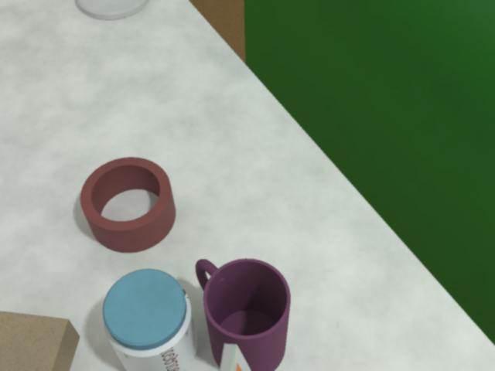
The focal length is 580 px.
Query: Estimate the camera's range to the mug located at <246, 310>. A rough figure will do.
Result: Roughly 599 mm.
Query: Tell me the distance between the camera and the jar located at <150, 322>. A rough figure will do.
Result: Roughly 493 mm.
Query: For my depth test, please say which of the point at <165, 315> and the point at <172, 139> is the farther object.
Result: The point at <172, 139>.
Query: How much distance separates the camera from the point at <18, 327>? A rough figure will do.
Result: Roughly 547 mm.
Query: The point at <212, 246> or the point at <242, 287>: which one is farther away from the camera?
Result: The point at <212, 246>.
